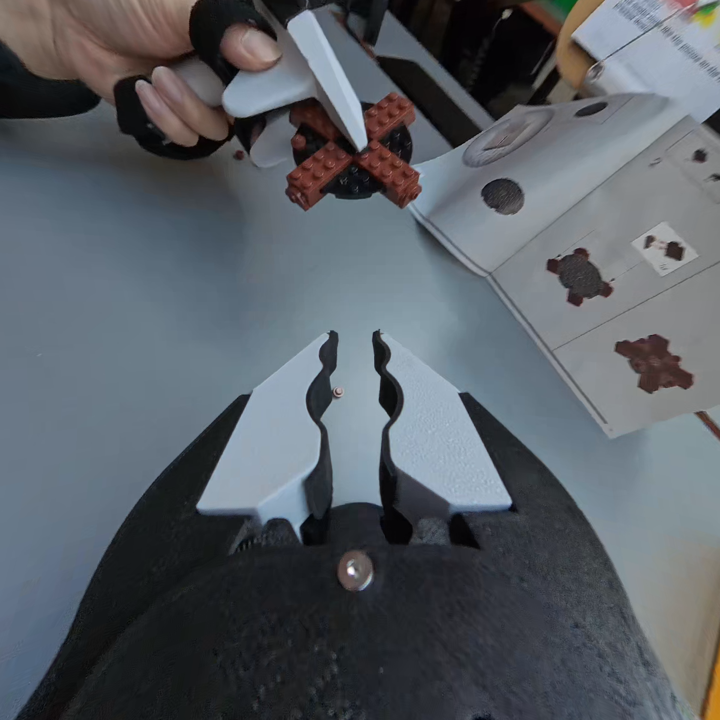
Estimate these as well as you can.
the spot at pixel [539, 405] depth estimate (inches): 10.7
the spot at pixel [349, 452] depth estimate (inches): 7.8
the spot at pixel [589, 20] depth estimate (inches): 11.9
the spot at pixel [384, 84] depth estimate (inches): 17.7
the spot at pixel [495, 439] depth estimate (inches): 3.1
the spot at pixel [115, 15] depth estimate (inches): 5.8
